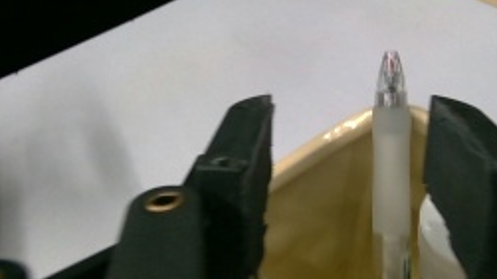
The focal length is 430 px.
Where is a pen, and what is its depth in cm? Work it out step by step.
Position in the image: (389, 115)
Edges: (373, 192), (408, 192)
Span in the image = 408 - 373 = 35 px
Actual span ~ 1.0 cm
Depth = focal length * actual span / span in the image = 430 * 1.0 / 35 = 12.3 cm
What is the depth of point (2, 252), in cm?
27.3
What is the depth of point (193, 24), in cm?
44.0
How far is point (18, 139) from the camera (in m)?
0.362
